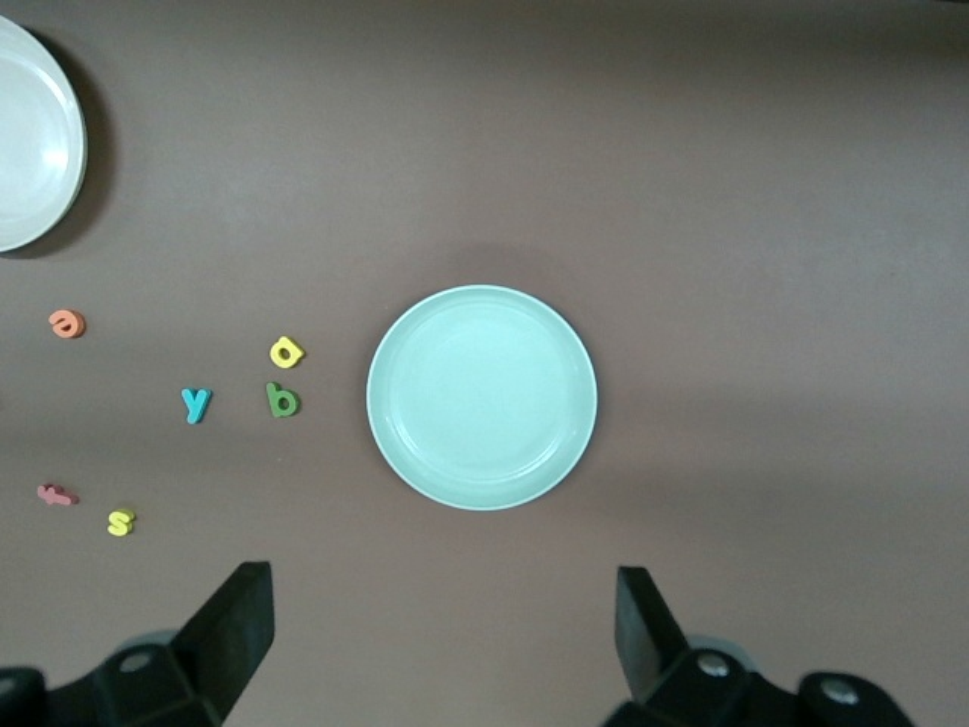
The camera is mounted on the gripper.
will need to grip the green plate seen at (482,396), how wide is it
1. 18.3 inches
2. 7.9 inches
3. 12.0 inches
2

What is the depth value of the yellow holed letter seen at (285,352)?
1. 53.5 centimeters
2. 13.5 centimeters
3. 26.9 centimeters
1

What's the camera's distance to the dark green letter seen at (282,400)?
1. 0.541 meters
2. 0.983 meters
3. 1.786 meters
1

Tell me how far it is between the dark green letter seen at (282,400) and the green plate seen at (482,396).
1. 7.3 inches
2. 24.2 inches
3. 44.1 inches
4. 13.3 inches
1

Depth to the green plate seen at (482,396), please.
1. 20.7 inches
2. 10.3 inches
1

